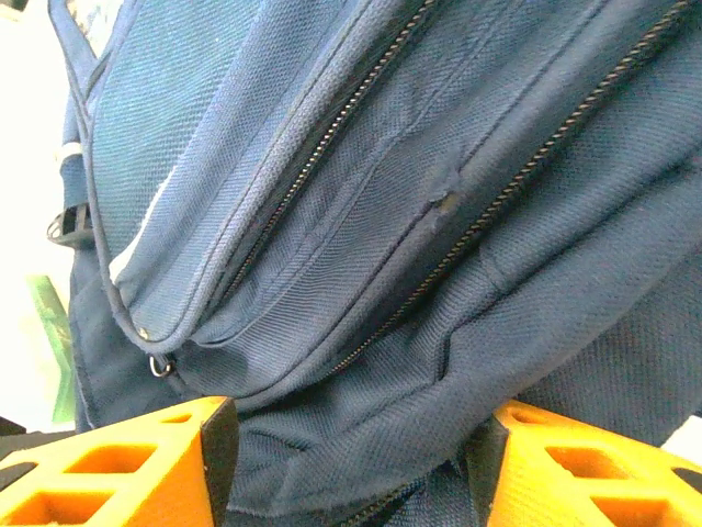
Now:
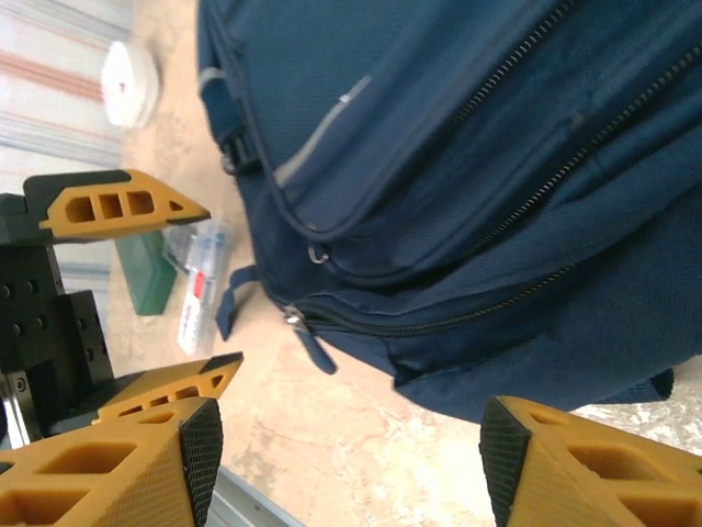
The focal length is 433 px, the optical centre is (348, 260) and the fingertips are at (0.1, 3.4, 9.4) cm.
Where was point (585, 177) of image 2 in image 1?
[482, 285]
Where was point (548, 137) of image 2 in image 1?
[415, 225]
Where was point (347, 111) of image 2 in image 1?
[174, 187]
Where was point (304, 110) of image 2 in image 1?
[141, 189]
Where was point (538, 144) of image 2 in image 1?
[402, 234]
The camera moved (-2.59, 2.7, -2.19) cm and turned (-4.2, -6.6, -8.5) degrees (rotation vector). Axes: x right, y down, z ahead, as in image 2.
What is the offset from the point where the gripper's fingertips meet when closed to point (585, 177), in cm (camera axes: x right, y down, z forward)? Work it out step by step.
In image 1: (482, 285)
Lens distortion: small
Without the rotation = (482, 285) rotated by (4.2, 6.6, 8.5) degrees = (535, 278)
Disparity in y = 278 − 177 = 101 px
Pixels from centre = 278 − 260 = 18 px
Depth = (focal length × move down − pixels from centre × move ahead) ÷ disparity = (433 × 2.7 − 18 × (-2.19)) ÷ 101 = (1169.1 − (-39.42)) ÷ 101 = 1208.52 ÷ 101 = 12.0 cm
Right of the camera = (x − centre x) × depth ÷ focal length = (585 − 348) × 12.0 ÷ 433 = 6.6 cm
Down from the camera = (y − centre y) × depth ÷ focal length = (177 − 260) × 12.0 ÷ 433 = -2.3 cm
From the fingertips = (right, down, depth) − fingertips = (6.6, -2.3, 12.0) − (0.1, 3.4, 9.4) = (6.5, -5.7, 2.6) cm
Between the fingers? no
